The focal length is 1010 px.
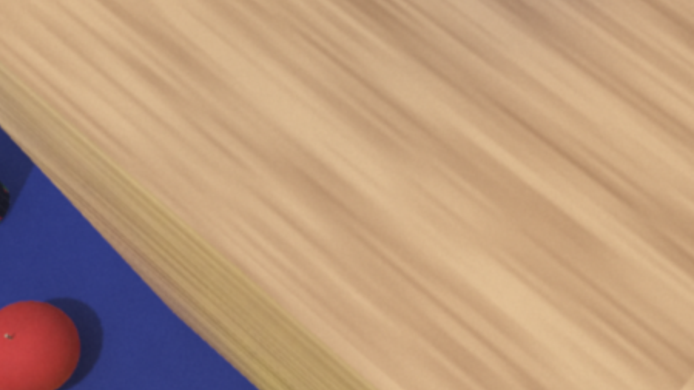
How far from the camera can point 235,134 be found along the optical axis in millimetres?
279

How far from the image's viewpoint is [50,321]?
85.3 centimetres

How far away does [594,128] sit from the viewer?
27.1 cm

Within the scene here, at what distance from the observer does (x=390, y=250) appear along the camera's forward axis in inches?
10.33

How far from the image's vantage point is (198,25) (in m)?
0.292

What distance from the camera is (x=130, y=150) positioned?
0.279 meters

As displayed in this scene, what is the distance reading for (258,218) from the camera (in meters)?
0.269

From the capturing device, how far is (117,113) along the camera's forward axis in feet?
0.932
